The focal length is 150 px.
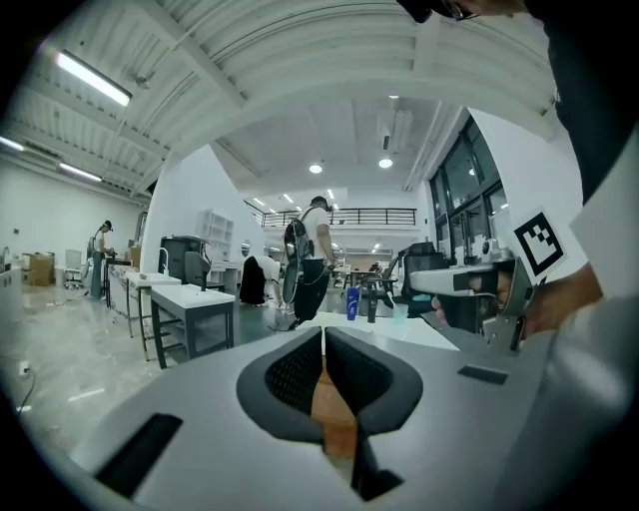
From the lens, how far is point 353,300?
0.746 m

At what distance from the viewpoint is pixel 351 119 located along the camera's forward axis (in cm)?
364.1

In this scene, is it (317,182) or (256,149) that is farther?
(317,182)

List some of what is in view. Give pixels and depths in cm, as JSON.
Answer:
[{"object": "bottle", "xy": [352, 303], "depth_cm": 74.5}]

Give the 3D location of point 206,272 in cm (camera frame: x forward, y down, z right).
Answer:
(106.5, 14.7, -95.0)

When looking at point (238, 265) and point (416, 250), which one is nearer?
point (416, 250)

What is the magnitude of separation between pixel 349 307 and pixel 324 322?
149 millimetres

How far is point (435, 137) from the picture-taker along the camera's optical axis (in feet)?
10.236

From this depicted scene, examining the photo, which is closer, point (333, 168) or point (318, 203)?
point (318, 203)

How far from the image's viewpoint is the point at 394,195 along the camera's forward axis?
233.04 inches

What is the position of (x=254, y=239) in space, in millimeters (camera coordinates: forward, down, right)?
(4580, -519, -2153)

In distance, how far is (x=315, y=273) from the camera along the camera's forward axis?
1.420 metres

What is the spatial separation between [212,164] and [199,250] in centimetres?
225.9

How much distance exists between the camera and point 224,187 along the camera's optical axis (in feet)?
10.303

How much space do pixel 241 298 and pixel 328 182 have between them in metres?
5.749

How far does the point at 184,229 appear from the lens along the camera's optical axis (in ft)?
7.271

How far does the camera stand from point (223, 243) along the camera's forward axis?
129.17 inches

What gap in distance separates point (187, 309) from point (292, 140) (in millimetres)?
5650
